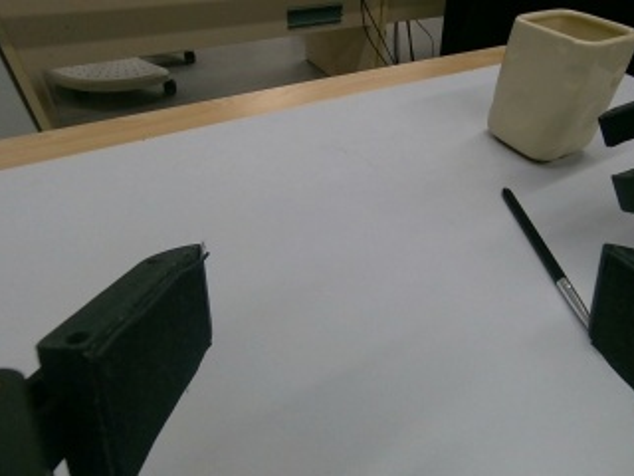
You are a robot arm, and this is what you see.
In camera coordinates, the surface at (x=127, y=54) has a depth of 1312 millimetres.
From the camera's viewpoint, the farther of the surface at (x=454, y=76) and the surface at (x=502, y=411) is the surface at (x=454, y=76).
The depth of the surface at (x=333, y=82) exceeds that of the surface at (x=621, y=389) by 333 millimetres.
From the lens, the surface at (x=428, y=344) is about 236 millimetres away.
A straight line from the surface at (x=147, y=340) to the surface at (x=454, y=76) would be 536 millimetres long.
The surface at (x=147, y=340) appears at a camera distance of 72 millimetres.
